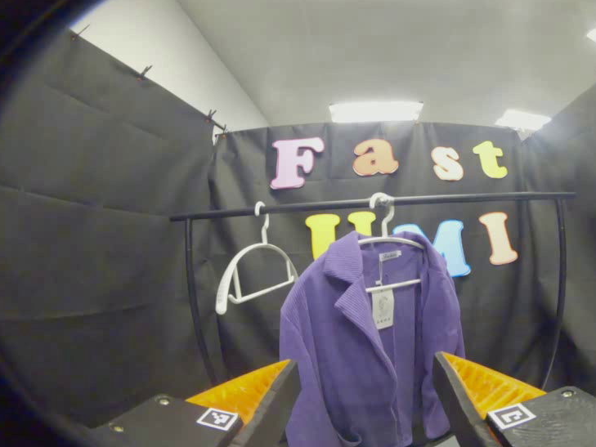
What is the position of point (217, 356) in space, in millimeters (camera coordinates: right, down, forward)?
(-422, 695, 1048)

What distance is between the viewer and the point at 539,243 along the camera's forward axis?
36.77 inches

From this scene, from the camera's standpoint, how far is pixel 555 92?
5.518 feet

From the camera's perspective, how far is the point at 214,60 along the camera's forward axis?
6.291 feet

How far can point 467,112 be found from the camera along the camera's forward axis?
9.314ft

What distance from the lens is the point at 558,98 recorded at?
1751 mm

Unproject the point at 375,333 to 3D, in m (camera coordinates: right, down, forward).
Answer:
(0.105, 0.182, 0.336)

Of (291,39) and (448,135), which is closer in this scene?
(448,135)

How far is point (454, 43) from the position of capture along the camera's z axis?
1602 millimetres

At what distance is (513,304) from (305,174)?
4.603 ft

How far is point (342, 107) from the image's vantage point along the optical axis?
3193 millimetres

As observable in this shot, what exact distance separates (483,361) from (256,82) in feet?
11.44

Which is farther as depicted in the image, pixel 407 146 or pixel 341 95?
pixel 341 95

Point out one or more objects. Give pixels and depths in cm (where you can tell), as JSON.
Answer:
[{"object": "purple jacket", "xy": [361, 355], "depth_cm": 34.8}, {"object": "empty hanger", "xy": [256, 273]}]

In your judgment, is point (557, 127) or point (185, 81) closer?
point (557, 127)

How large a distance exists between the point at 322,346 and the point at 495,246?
1190 mm

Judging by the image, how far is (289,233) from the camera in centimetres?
130.8

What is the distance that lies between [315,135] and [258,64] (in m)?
1.62
